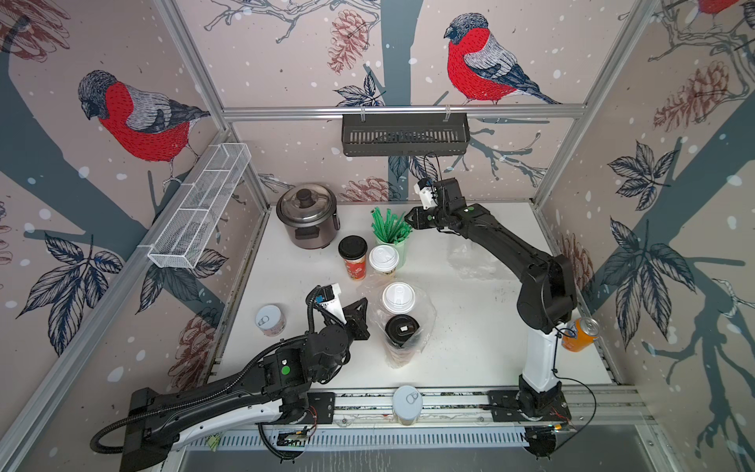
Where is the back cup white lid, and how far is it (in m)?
(397, 297), 0.759 m
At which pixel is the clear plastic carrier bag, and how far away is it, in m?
(404, 313), 0.746 m
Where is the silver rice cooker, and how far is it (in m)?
(309, 218), 0.934 m
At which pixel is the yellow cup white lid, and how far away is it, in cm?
(383, 260), 83.6 cm
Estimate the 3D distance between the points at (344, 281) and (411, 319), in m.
0.35
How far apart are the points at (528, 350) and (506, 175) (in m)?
0.76
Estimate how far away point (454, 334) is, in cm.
88.2
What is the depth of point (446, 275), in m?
0.99
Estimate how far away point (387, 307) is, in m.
0.76
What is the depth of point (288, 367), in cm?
53.6
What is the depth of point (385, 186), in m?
1.23
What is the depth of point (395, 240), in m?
0.87
